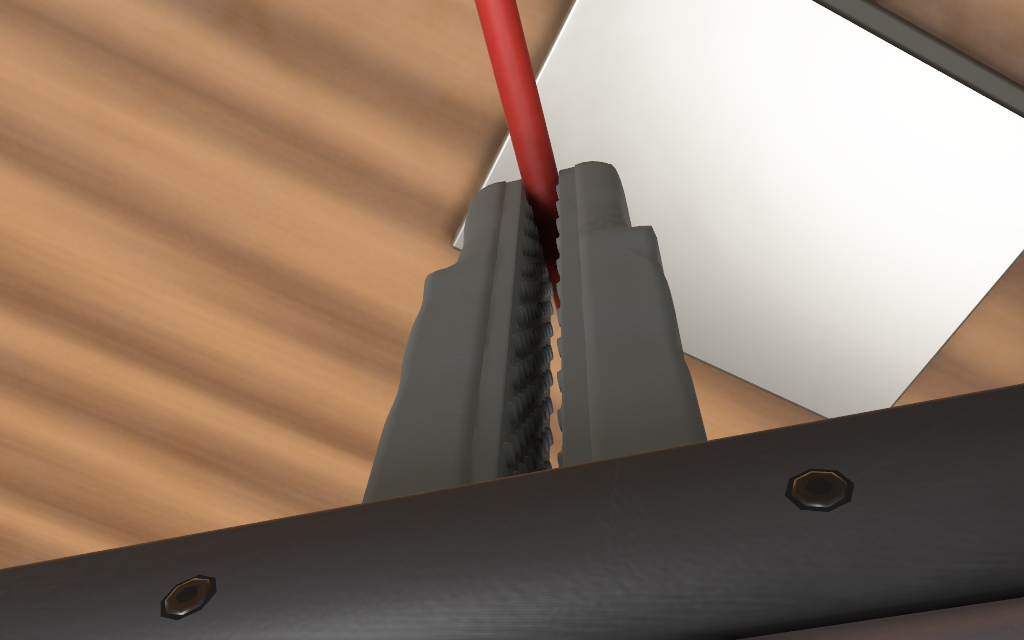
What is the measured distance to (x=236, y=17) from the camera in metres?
0.298

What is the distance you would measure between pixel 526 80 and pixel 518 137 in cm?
1.1

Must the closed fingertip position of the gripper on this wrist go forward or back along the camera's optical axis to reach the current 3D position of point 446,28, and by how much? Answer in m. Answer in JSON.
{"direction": "forward", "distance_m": 0.112}

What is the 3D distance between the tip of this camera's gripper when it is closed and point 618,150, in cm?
13.0

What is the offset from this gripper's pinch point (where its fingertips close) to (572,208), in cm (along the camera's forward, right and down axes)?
(-2.6, 0.2, -0.1)

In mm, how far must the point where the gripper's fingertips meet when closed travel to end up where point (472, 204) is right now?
20

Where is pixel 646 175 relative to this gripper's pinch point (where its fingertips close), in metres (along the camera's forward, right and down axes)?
(0.125, 0.037, -0.030)

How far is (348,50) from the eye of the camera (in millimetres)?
302

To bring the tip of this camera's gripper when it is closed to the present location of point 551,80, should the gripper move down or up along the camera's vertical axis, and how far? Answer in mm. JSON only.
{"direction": "up", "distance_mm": 59}

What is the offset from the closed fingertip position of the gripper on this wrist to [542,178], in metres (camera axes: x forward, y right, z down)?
(-0.012, -0.003, -0.008)

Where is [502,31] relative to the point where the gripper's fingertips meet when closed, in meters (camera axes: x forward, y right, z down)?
(-0.025, -0.010, -0.032)

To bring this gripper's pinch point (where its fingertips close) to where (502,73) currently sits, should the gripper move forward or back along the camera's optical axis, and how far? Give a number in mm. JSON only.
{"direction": "back", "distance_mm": 21}

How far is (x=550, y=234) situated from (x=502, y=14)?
0.042 metres

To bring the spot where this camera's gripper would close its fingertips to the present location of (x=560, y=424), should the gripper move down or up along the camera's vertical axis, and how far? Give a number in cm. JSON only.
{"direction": "down", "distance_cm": 3.1}

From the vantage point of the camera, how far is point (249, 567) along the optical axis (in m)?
0.076

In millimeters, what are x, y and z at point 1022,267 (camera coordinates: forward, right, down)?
(330, 183, -19)

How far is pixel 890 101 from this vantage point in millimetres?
295

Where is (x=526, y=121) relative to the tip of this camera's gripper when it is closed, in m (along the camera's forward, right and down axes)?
(-0.017, -0.006, -0.018)

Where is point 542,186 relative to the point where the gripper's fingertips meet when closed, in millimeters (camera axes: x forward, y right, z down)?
(-11, -3, -7)
